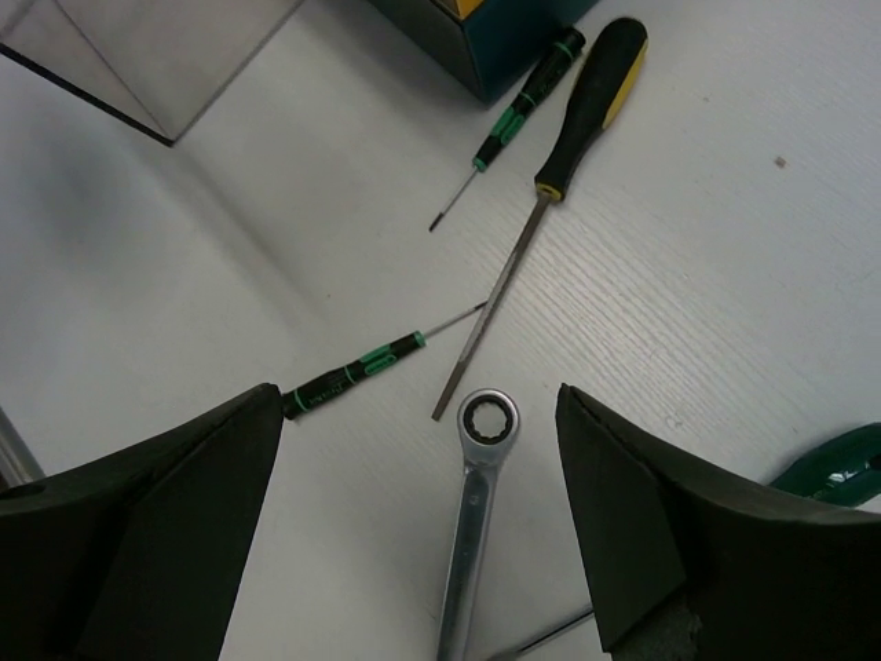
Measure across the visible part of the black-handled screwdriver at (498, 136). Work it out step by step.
Real size ≈ 14.5 cm
Opposite edges: (431, 224), (579, 32)
Size in pixels = √((579 − 431)² + (224 − 32)²) = 242 px
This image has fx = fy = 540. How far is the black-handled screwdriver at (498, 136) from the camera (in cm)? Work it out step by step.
Distance = focal length × real size ÷ size in pixels = 540 × 14.5 ÷ 242 = 32.4 cm
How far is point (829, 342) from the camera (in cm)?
28.3
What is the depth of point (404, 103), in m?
0.36
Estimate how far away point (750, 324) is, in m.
0.29
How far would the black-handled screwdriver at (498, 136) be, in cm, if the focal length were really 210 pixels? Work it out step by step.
Distance = focal length × real size ÷ size in pixels = 210 × 14.5 ÷ 242 = 12.6 cm
